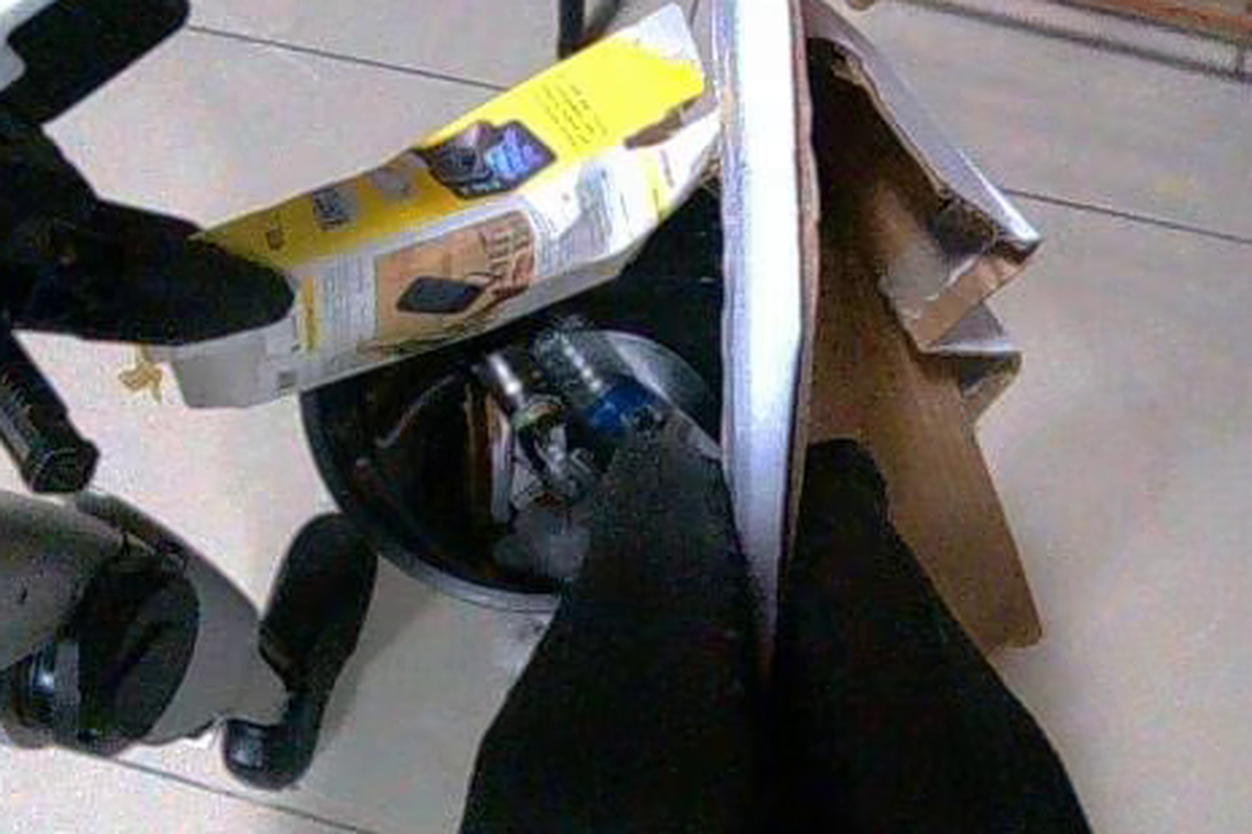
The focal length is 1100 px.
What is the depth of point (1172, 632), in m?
0.730
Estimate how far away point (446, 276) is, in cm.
32.3
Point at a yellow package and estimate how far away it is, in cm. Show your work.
Location: (530, 201)
Edge pixels: (403, 155), (487, 327)
Size in pixels = sqrt((487 - 403)^2 + (327 - 155)^2) = 191 px
Real size ≈ 6.2 cm
Depth = focal length * real size / size in pixels = 1100 * 6.2 / 191 = 35.7 cm
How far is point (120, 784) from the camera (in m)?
0.720
